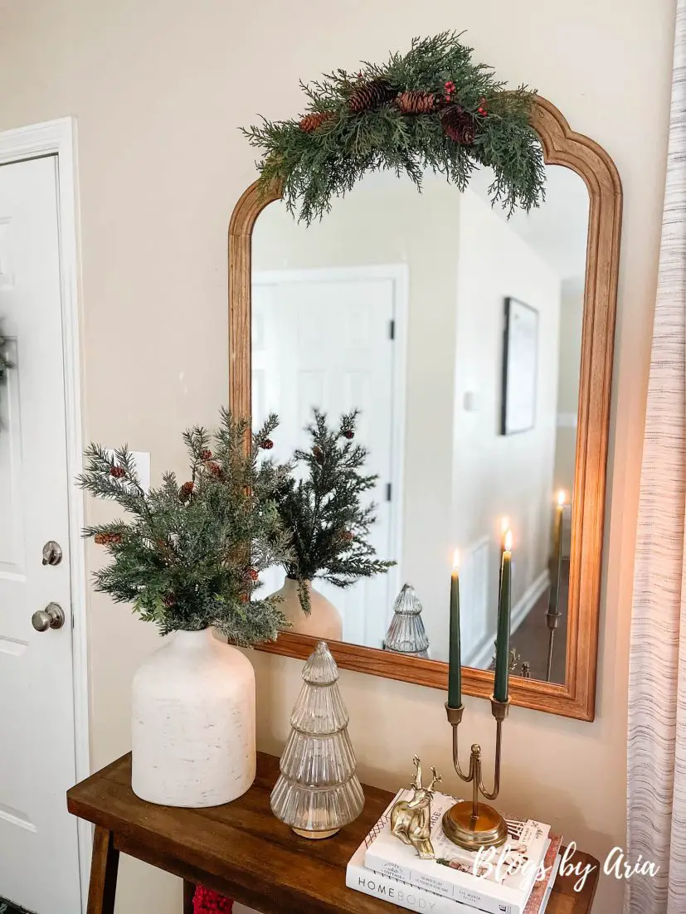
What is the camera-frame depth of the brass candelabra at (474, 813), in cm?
104.6
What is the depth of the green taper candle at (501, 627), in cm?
99.2
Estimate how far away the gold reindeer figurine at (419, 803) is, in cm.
102.8
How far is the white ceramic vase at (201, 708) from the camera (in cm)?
122.0
